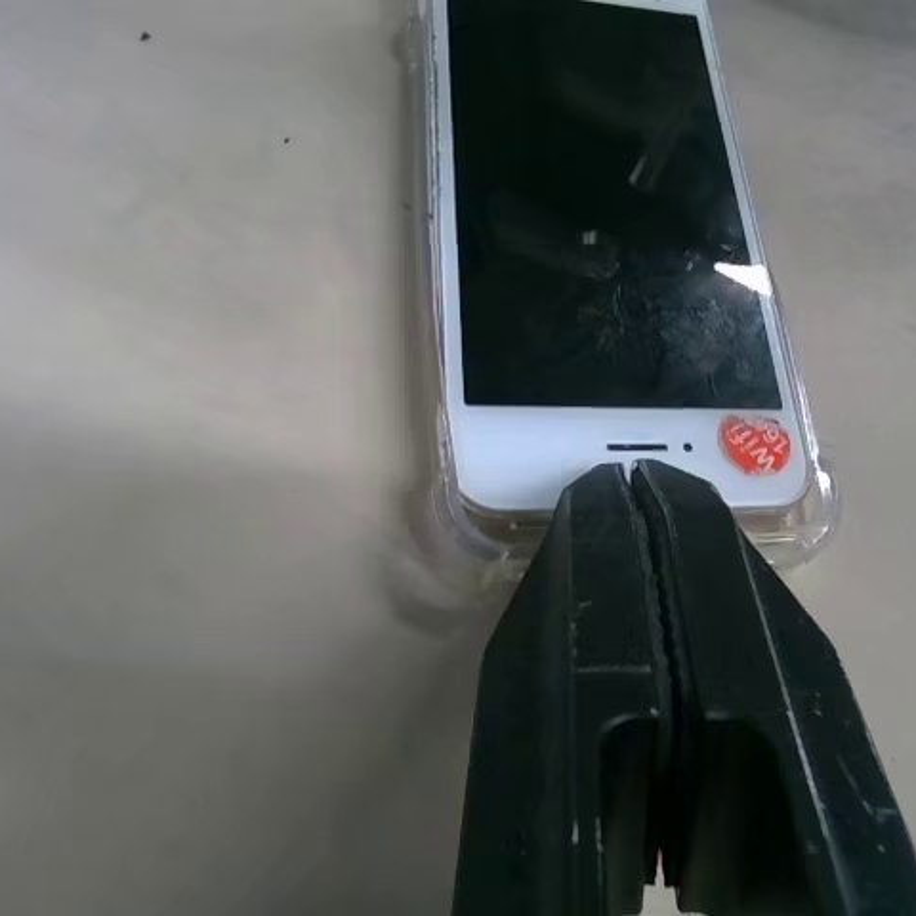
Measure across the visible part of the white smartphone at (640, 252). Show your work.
Real span ≈ 5.5 cm
Opposite edges: (440, 260), (760, 248)
Span in pixels = √((760 − 440)² + (260 − 248)²) = 320 px
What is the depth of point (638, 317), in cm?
11.9
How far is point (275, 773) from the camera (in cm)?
8.5
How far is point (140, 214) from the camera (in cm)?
11.6
